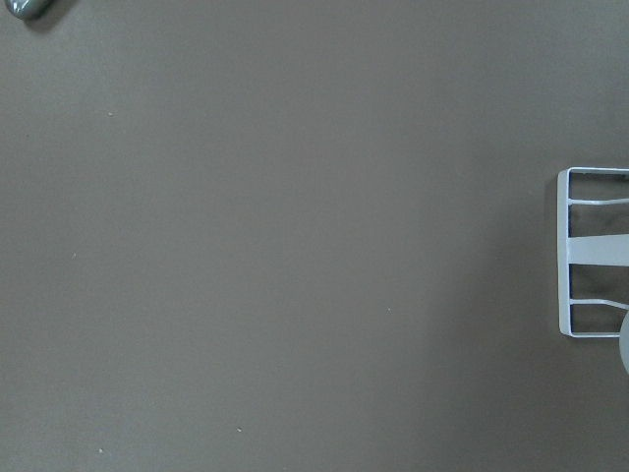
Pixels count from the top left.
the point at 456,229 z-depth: 36 cm.
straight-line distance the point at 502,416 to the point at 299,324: 17 cm.
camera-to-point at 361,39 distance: 37 cm.
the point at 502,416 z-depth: 36 cm.
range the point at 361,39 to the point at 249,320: 24 cm.
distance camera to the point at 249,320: 36 cm.
